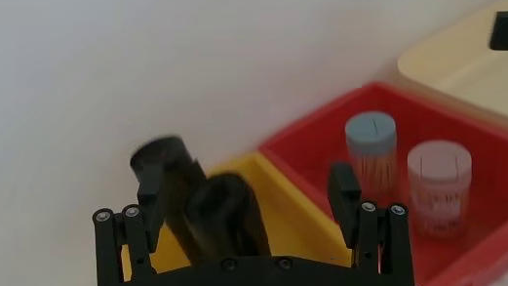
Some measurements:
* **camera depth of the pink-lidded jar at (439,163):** 32 centimeters
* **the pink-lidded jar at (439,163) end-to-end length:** 9 centimeters
